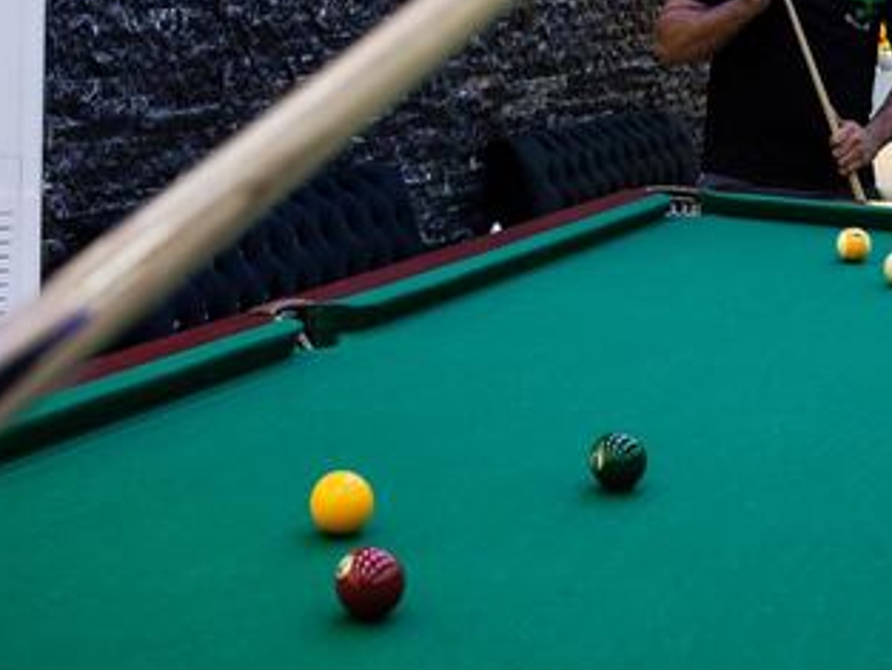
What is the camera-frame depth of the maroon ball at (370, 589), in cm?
131.8
